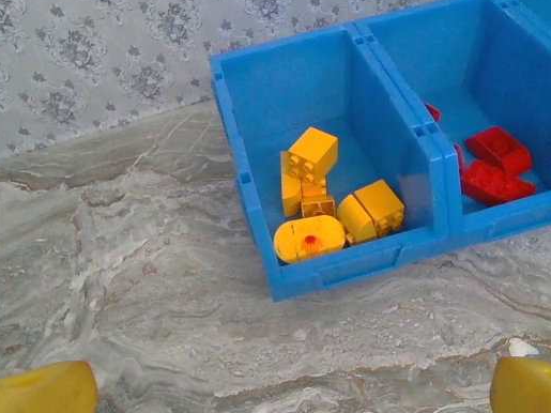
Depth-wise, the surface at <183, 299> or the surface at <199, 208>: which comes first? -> The surface at <183, 299>
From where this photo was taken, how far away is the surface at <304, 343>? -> 35.4 centimeters
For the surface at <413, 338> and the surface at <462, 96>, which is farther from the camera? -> The surface at <462, 96>
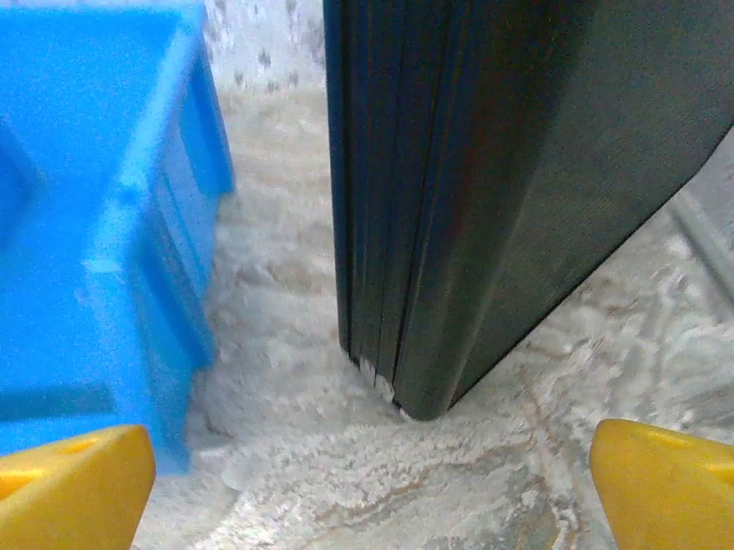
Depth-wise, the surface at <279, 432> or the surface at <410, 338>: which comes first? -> The surface at <410, 338>
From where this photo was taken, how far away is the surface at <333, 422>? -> 21.7 centimeters
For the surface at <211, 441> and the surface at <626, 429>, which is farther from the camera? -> The surface at <211, 441>
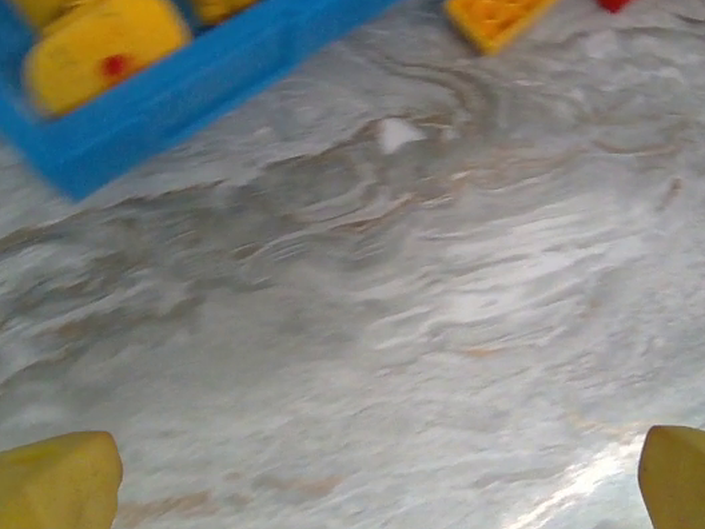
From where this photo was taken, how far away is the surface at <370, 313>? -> 24.1 centimeters
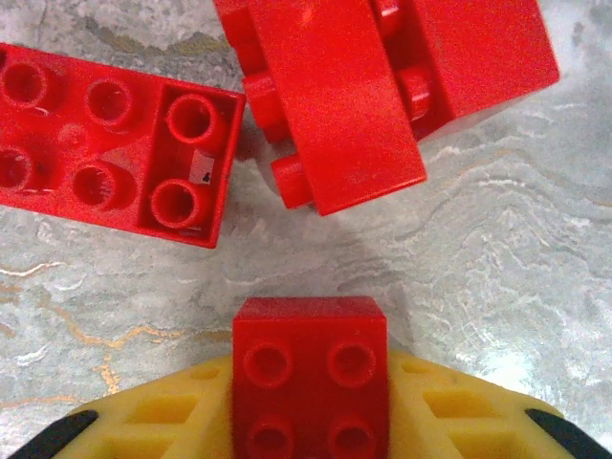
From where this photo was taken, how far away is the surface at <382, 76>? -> 6.1 centimeters
